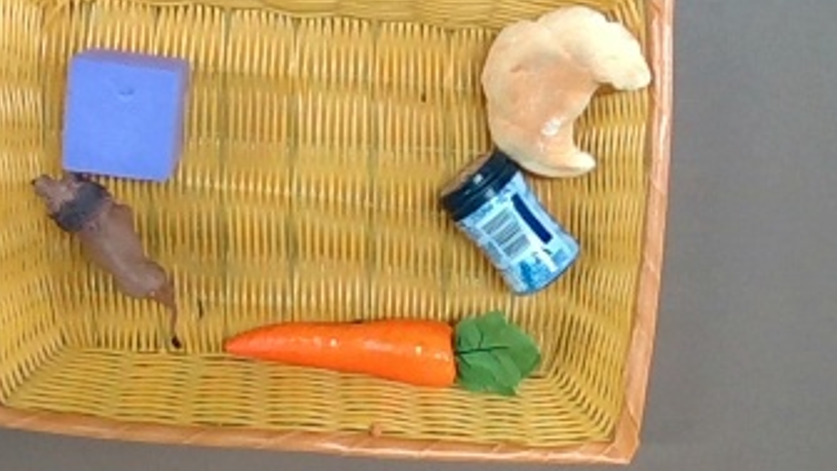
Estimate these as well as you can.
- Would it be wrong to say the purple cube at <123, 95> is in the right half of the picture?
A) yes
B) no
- A
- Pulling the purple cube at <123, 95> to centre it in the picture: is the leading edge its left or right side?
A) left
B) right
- B
